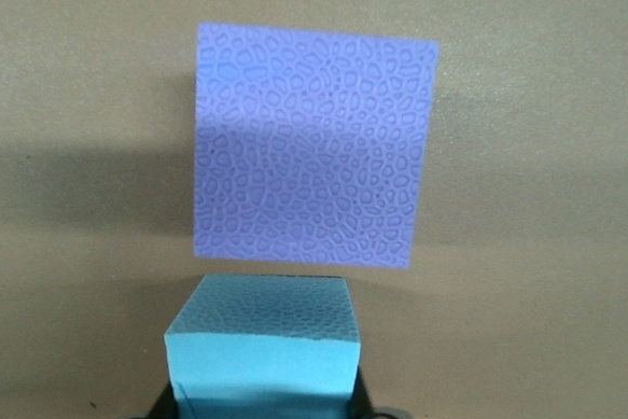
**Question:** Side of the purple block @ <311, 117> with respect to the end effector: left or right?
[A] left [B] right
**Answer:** [B] right

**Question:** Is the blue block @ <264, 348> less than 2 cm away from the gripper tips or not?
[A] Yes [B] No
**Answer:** [B] No

